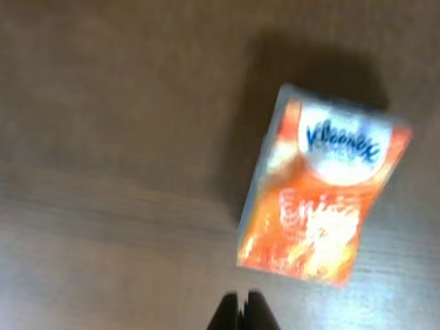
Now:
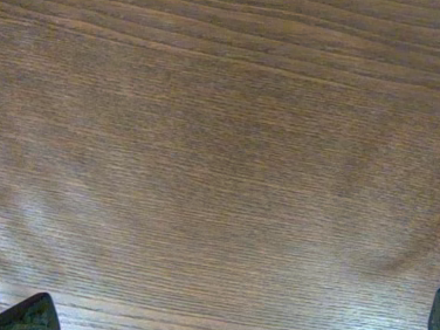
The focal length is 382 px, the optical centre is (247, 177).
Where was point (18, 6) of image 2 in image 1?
out of view
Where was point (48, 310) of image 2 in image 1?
on the gripper
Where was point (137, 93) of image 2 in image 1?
out of view
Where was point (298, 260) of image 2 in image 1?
hidden
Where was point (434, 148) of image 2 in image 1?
out of view
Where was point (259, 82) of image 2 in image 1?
out of view
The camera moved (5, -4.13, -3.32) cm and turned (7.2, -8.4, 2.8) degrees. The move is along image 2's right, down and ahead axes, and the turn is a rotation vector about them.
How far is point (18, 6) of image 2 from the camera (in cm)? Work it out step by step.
Same point in image 1: out of view, so can't triangulate
Estimated depth ~ 17.8 cm
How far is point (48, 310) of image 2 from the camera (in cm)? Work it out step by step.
Same point in image 1: it moves with the camera, so can't triangulate
Estimated depth ~ 9.1 cm
